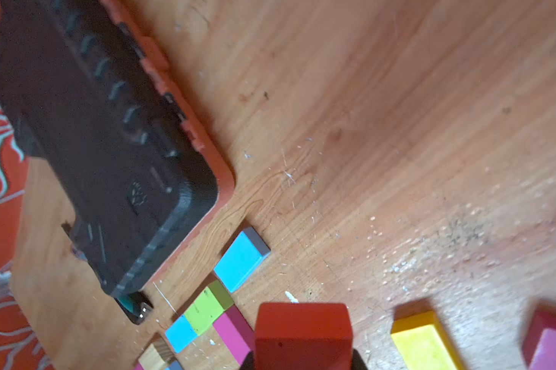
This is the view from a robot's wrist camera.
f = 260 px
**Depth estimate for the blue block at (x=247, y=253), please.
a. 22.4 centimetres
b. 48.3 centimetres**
a.

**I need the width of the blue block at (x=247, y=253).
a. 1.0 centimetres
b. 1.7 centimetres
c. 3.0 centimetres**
c.

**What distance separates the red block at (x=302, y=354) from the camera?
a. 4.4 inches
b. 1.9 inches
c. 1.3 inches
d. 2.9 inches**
d.

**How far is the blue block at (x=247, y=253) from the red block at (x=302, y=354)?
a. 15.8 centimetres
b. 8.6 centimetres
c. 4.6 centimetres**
a.

